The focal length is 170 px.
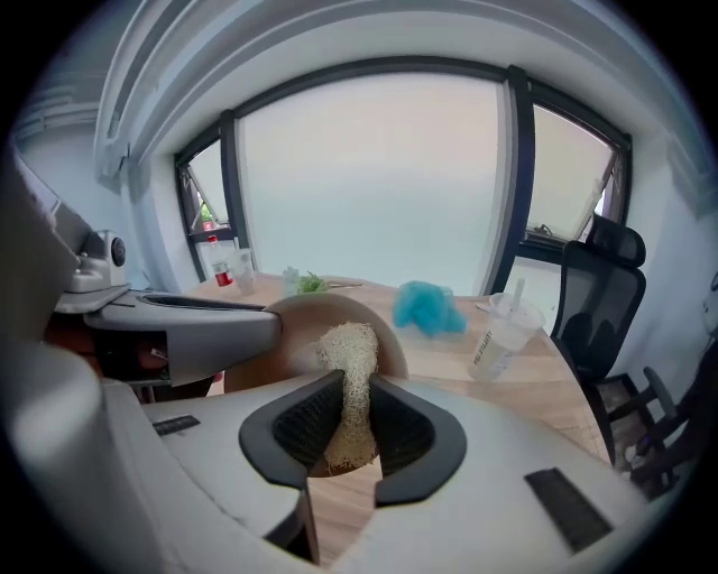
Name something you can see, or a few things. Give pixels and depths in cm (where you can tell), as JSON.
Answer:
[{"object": "bowl", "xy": [285, 332], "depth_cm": 12.6}, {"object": "black office chair", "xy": [606, 302]}, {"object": "pale loofah scrubber", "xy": [347, 382], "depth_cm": 9.9}]

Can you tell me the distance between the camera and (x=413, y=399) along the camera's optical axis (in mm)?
69

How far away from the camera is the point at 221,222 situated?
1146 millimetres

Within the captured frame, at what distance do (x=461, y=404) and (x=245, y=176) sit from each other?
1.404 meters

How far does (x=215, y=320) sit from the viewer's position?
0.070 meters

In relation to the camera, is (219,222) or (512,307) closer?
(512,307)

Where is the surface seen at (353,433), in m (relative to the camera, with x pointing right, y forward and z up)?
(-0.003, 0.087, -0.095)

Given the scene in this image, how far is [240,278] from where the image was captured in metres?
0.511

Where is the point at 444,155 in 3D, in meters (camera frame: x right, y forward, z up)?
(0.388, 0.606, 0.590)

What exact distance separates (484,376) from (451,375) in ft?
0.196

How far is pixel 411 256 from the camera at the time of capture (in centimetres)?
86.5

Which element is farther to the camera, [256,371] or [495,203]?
[495,203]

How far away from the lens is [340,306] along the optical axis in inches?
4.94

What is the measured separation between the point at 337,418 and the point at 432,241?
86.3 cm

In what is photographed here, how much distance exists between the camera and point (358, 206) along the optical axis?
2.698 feet

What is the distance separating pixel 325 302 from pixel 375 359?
0.055 metres

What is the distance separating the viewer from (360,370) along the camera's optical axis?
0.331 ft

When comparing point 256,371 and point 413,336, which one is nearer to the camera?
point 256,371
